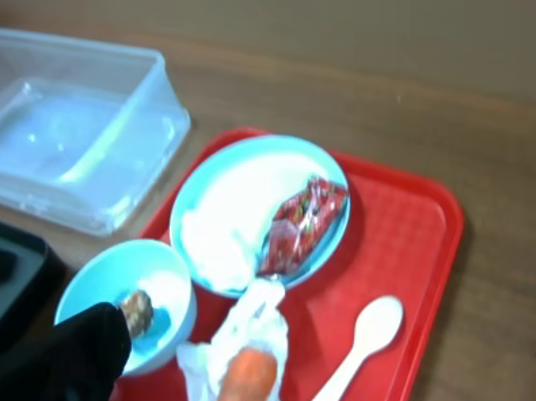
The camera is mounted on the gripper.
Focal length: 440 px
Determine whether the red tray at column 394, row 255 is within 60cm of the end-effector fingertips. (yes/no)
yes
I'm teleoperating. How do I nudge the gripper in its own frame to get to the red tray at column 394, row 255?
right by 5.8cm, down by 17.8cm, forward by 27.0cm
